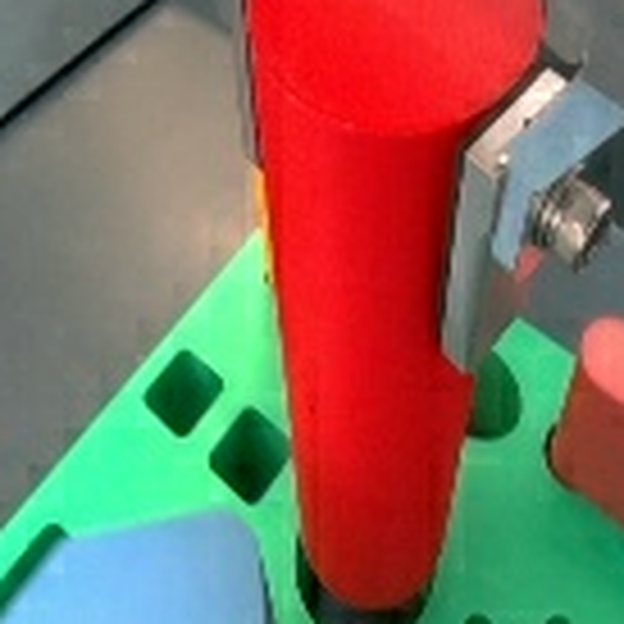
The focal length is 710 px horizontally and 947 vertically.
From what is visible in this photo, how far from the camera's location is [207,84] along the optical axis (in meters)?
0.483

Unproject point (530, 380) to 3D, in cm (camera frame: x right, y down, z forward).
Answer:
(9.2, 2.2, 29.5)

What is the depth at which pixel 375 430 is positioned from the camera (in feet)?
0.533

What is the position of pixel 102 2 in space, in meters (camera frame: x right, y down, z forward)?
(-0.146, -0.162, 0.509)

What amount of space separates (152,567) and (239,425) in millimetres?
143

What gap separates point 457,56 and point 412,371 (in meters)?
0.053

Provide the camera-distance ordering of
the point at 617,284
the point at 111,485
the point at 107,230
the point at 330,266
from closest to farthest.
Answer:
the point at 330,266, the point at 111,485, the point at 617,284, the point at 107,230

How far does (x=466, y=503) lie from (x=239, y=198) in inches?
8.55

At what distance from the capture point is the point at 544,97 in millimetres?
109

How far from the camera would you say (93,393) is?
36.8 cm

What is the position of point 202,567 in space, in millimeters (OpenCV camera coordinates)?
(-24, 42, 155)

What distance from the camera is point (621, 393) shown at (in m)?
0.230

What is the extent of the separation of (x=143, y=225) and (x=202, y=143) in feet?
0.198

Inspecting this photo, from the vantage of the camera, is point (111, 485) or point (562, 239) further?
point (111, 485)

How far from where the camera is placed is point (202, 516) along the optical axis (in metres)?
0.161

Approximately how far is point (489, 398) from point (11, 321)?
0.257 meters

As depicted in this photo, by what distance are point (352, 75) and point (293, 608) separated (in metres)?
0.177

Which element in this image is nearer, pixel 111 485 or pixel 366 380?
pixel 366 380

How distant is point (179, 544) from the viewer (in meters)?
0.158

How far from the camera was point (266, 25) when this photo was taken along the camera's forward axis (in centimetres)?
12.0

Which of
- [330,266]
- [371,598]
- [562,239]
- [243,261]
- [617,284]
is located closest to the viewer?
[562,239]

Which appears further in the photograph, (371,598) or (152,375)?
(152,375)

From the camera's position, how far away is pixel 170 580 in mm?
154
